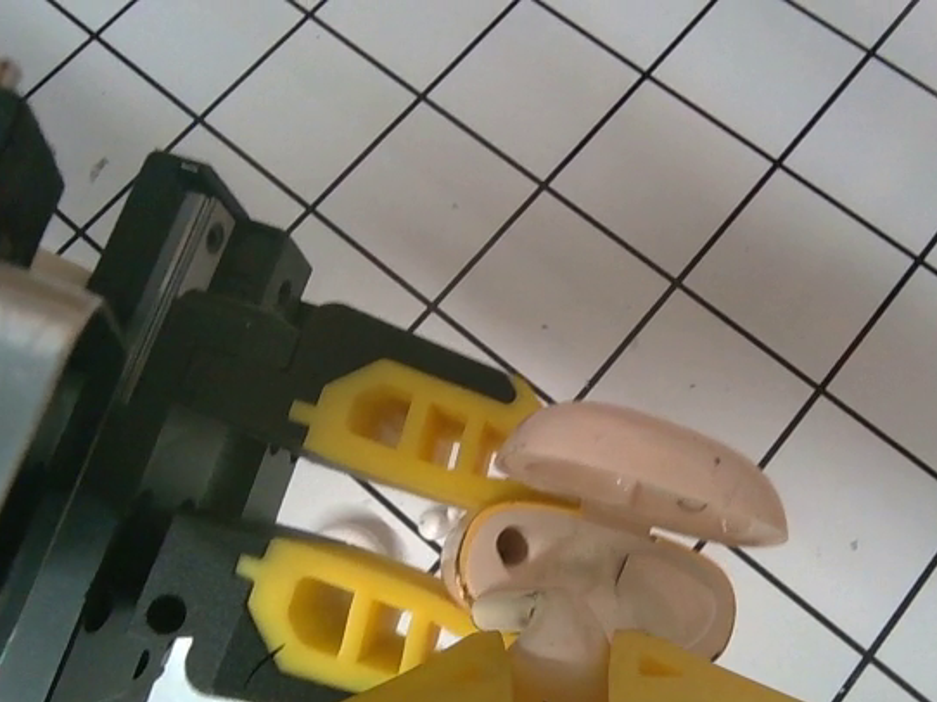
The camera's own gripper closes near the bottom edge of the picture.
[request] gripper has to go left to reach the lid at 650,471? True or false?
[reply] false
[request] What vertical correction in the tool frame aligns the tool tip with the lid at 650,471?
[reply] Just 2 centimeters up.
